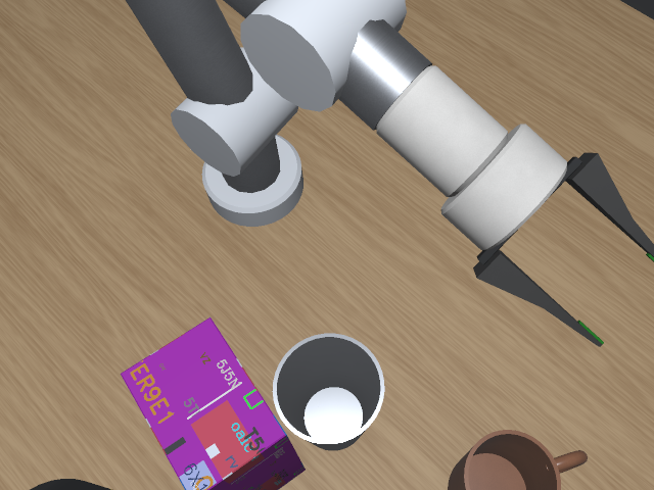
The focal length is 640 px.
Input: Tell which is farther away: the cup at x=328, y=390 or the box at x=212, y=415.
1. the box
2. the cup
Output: 2. the cup
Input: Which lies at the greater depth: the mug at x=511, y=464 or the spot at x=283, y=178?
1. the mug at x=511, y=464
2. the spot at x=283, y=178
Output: 2. the spot at x=283, y=178
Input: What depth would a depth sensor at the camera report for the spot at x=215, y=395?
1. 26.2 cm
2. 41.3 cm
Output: 2. 41.3 cm
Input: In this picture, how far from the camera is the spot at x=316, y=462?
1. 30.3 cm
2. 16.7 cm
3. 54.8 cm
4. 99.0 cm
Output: 3. 54.8 cm
